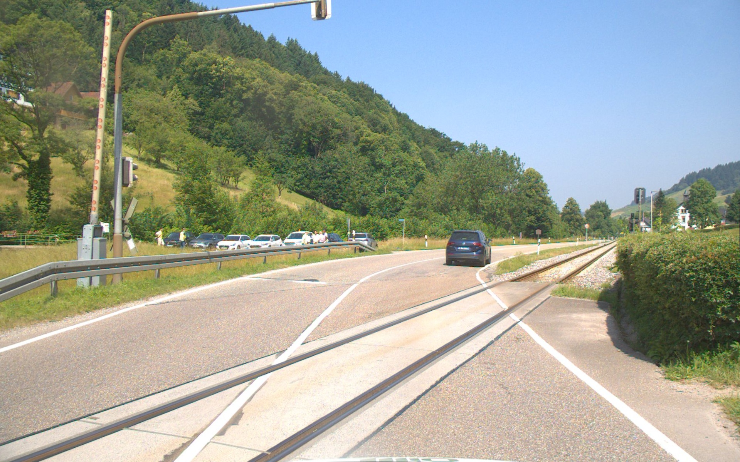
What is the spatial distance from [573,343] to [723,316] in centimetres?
203

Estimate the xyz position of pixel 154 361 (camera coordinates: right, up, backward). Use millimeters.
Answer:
(-2434, -1405, -6842)

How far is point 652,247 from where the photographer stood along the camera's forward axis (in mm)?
8152

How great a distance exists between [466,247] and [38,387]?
2325 centimetres

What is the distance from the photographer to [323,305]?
38.3 feet

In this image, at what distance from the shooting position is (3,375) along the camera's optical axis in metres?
6.12

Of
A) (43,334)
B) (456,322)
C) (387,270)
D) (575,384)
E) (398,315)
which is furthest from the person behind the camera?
(387,270)

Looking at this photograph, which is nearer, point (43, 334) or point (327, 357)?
point (327, 357)

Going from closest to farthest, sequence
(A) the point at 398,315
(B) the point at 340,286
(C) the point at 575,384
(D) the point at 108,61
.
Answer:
1. (C) the point at 575,384
2. (A) the point at 398,315
3. (D) the point at 108,61
4. (B) the point at 340,286

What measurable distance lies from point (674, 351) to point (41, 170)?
64003 mm

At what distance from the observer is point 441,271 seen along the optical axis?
2244 cm

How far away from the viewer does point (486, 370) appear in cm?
665

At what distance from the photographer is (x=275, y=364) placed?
6872 mm

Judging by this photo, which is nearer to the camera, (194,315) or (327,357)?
(327,357)

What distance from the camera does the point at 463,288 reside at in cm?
1589

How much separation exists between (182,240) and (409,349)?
41.8m

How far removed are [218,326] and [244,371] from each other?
283 centimetres

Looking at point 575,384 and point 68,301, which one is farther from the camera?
point 68,301

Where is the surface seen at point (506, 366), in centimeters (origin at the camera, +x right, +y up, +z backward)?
(146, -149, -696)

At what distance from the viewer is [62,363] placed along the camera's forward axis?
660cm

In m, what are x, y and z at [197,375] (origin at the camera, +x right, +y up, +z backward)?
(-1.83, -1.45, -6.38)

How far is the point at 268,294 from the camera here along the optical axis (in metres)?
13.2

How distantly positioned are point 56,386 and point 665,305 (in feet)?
22.9
